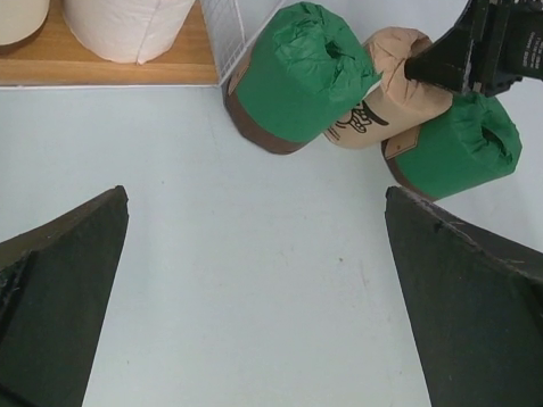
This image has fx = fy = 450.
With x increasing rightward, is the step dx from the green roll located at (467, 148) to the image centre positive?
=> no
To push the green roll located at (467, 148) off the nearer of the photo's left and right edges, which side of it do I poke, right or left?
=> left
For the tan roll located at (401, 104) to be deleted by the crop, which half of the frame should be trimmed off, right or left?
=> right
